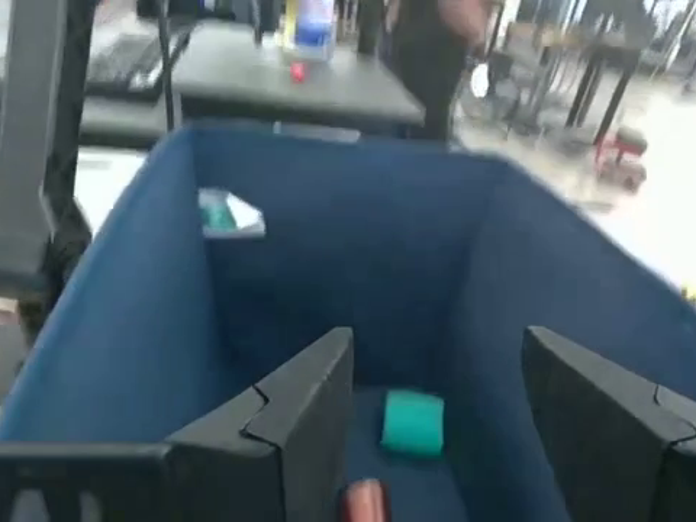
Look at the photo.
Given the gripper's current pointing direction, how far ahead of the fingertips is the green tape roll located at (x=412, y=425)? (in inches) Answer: 9 inches.
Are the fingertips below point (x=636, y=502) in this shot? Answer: No.
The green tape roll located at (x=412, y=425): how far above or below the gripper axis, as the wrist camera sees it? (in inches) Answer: Down by 9 inches.
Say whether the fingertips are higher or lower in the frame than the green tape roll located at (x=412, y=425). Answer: Higher.
